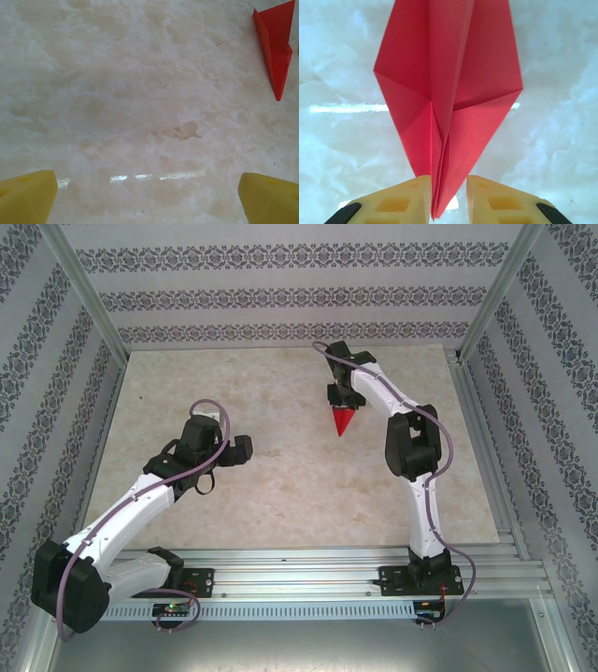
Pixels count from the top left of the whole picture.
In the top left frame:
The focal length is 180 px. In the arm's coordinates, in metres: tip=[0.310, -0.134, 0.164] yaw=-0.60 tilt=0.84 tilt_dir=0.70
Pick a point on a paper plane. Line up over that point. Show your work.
Paper plane: pixel (275, 46)
Where the gripper would land: (111, 179)
Offset right in the image: about 0.295 m
Offset up in the image: about 0.247 m
Image right, in the arm's axes = (cos(yaw), sin(yaw)) = (cos(-0.60), sin(-0.60)) = (0.825, -0.565)
Image up, in the arm's axes = (-sin(yaw), cos(yaw)) = (0.565, 0.825)
Move = offset right * image right + offset up * image up = 0.295 * (0.825, -0.565) + 0.247 * (0.565, 0.825) = (0.383, 0.037) m
Goal = tip + move = (0.310, -0.134) + (0.383, 0.037) = (0.693, -0.097) m
Length of the move = sqrt(0.383^2 + 0.037^2) = 0.385 m
Lined up before the move (within 0.02 m)? 0.385 >= 0.02, so no
